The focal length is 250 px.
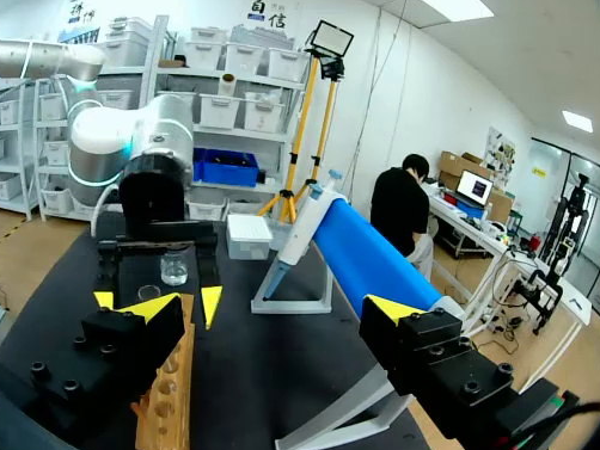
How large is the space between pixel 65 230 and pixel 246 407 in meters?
2.33

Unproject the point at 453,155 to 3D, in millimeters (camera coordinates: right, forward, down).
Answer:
(1915, 2609, -807)

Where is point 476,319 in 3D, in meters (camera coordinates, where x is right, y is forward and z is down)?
(1.256, 1.366, 0.675)

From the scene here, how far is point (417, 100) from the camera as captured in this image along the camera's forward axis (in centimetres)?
251.0

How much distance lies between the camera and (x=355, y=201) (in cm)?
284.8

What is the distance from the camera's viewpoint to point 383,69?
225.0cm

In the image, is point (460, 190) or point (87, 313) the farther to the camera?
point (460, 190)

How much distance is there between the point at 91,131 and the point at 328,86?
234.7 cm

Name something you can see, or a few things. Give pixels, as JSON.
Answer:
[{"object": "small clear glass vessel", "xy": [172, 269]}]

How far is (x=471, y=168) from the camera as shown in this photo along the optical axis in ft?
8.94

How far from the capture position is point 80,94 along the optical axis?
0.33 meters

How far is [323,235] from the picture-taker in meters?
0.33

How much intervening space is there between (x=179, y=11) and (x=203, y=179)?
66.38 inches

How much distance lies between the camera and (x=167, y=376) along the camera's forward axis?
0.22 metres

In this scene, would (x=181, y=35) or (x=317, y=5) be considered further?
(x=317, y=5)

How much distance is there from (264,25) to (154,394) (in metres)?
2.58

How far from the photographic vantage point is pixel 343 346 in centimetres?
42.7

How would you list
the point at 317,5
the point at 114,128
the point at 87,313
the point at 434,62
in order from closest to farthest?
the point at 114,128, the point at 87,313, the point at 317,5, the point at 434,62
